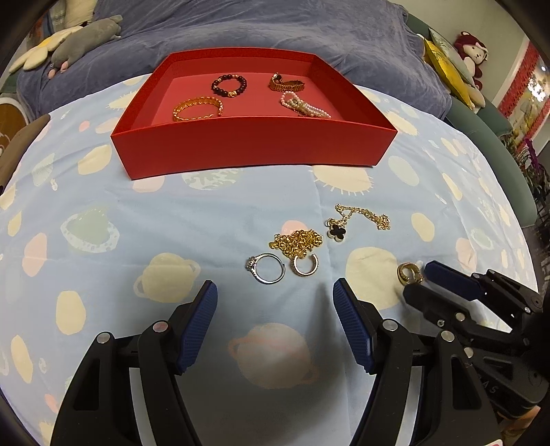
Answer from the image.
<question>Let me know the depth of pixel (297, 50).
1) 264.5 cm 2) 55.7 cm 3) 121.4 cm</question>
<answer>2</answer>
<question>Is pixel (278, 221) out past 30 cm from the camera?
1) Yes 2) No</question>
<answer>2</answer>
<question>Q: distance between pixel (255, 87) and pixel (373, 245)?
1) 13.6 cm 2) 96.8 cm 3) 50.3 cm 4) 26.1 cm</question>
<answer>4</answer>
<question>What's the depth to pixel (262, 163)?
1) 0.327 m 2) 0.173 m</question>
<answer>2</answer>
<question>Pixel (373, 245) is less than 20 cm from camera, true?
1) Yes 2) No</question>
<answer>1</answer>
